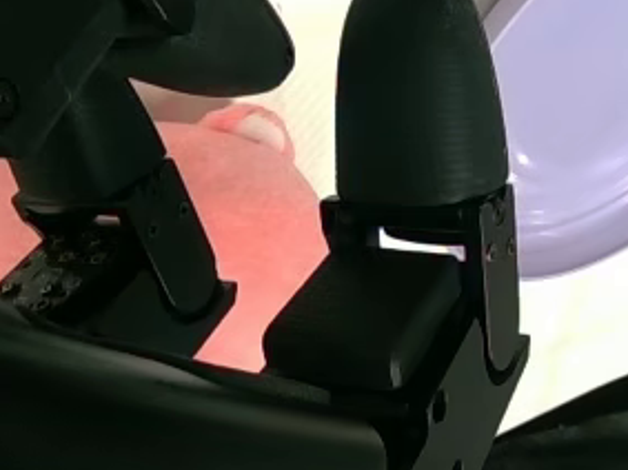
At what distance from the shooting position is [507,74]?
32.7 cm

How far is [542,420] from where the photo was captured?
90.1 cm

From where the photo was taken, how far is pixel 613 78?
36.2 centimetres

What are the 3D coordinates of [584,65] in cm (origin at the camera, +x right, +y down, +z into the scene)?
(11.0, -6.9, 34.7)

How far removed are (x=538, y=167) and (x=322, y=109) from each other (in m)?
0.116

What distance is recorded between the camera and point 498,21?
0.966 feet

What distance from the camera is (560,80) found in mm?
346

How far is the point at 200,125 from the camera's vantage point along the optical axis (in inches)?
11.03

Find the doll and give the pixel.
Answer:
(274,211)

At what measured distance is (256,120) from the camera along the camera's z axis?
29.2 cm

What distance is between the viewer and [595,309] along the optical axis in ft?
1.690

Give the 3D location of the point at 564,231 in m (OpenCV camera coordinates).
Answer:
(0.117, -0.002, 0.399)
